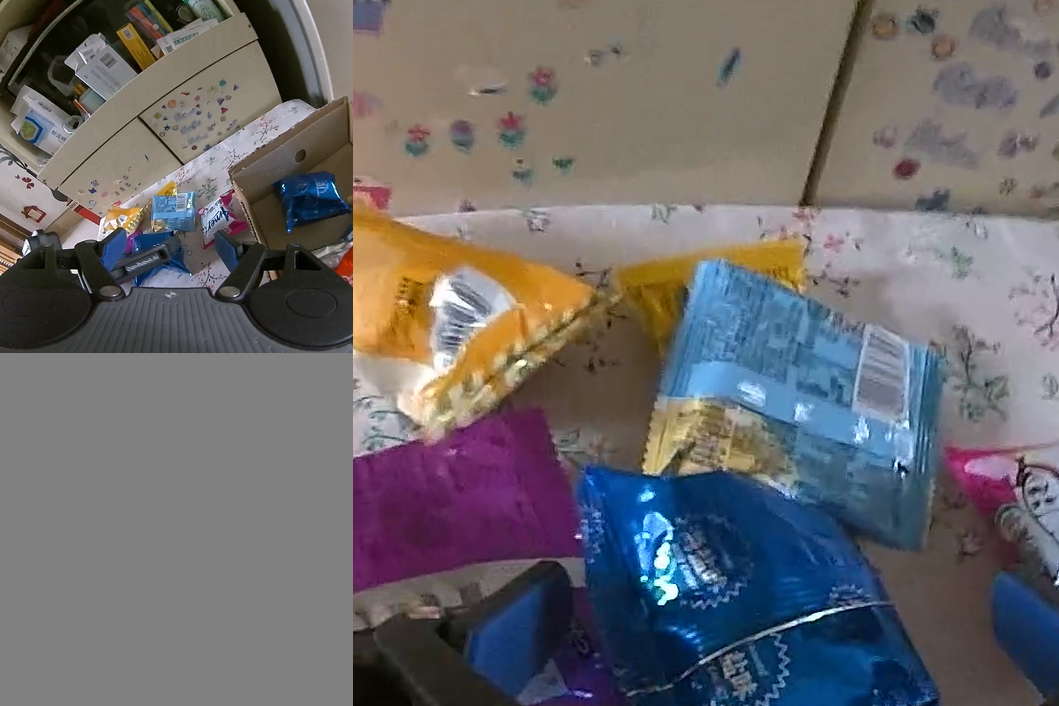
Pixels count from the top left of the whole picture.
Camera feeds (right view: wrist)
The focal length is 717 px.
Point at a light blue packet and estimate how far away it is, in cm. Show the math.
Pixel: (802, 392)
Opposite edges: (665, 359), (936, 444)
Size in pixels = sqrt((936 - 665)^2 + (444 - 359)^2) = 284 px
Real size: about 8.7 cm
Depth = focal length * real size / size in pixels = 717 * 8.7 / 284 = 22.0 cm
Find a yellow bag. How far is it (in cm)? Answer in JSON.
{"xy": [407, 316], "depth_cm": 17.9}
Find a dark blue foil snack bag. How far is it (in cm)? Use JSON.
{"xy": [755, 604], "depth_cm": 12.1}
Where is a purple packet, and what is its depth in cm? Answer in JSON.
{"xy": [399, 518], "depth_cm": 15.1}
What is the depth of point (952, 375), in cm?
25.7
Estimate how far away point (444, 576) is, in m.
0.146
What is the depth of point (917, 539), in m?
0.207
